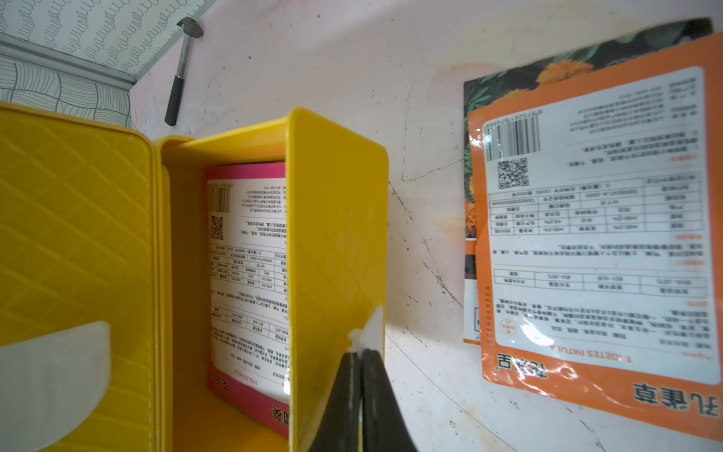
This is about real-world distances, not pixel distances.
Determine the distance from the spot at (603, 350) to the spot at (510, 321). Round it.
0.05 m
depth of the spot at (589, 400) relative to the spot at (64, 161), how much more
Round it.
0.05 m
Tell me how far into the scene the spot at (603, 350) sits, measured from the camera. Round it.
0.14 m
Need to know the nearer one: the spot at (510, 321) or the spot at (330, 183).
The spot at (330, 183)
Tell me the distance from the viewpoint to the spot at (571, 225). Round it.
0.15 m
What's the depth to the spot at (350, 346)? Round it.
0.10 m
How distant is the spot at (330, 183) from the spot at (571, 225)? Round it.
0.14 m
